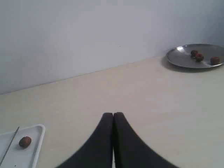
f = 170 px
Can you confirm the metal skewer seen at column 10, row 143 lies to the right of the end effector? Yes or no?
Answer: No.
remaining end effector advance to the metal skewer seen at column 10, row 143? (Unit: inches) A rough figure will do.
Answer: Estimated 9 inches.
